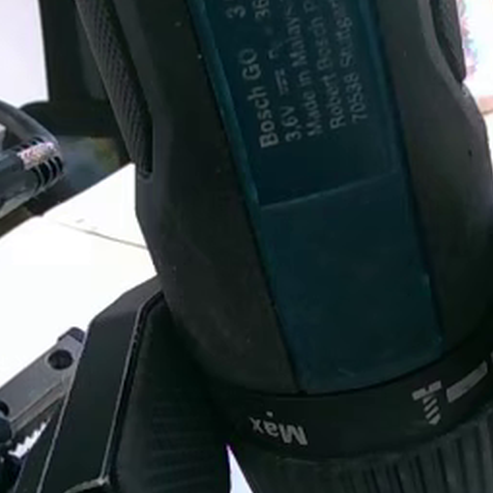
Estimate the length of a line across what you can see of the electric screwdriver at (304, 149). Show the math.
Actual span: about 3.2 cm
Endpoints: (136, 181), (480, 116)
Span in pixels = sqrt((480 - 136)^2 + (181 - 116)^2) = 350 px
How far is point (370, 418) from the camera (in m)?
0.07
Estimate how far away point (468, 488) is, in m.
0.08
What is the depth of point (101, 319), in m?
0.08
